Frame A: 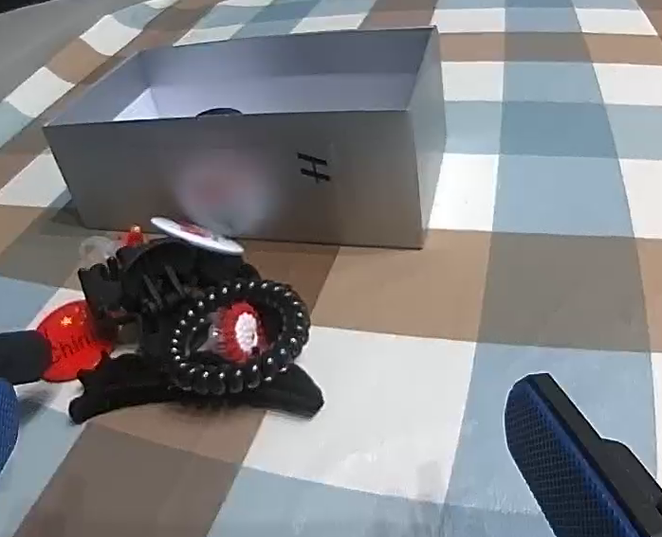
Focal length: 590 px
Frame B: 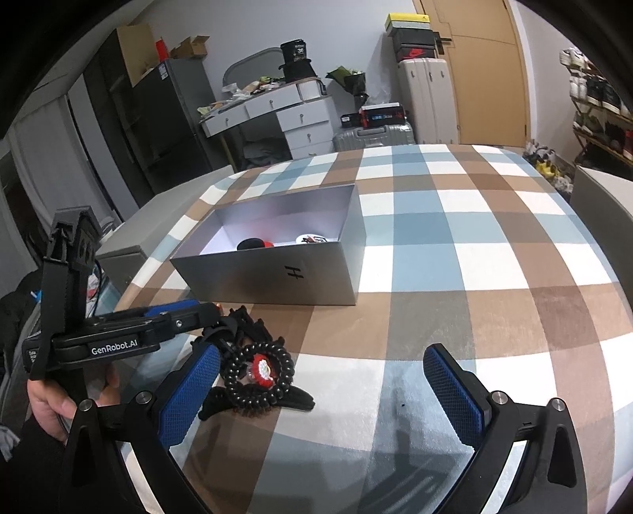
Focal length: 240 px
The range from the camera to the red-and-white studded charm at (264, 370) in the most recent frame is 15.6 cm.
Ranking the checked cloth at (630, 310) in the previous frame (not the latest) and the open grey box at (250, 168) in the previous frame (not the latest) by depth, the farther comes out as the open grey box.
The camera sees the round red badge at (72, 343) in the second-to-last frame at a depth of 22.3 cm.
